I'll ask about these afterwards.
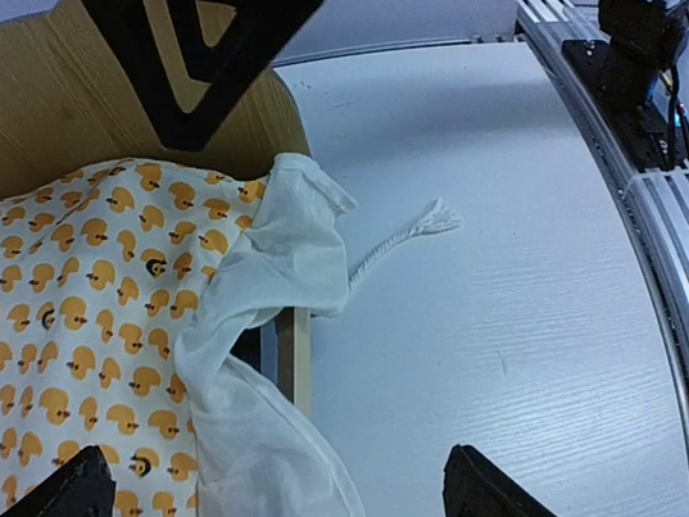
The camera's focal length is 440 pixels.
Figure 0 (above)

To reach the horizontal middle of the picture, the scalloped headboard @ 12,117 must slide right.
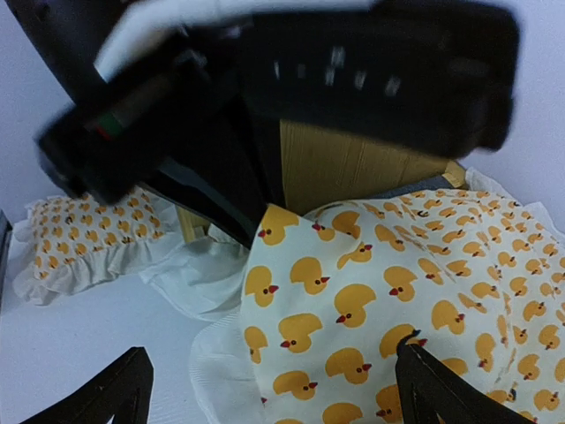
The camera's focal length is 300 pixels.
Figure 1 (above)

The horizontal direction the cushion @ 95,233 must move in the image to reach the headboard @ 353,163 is right.
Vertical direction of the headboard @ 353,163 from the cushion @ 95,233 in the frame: up
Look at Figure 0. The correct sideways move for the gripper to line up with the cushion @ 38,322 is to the left.
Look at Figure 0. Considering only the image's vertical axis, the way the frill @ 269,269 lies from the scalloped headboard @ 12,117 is down.
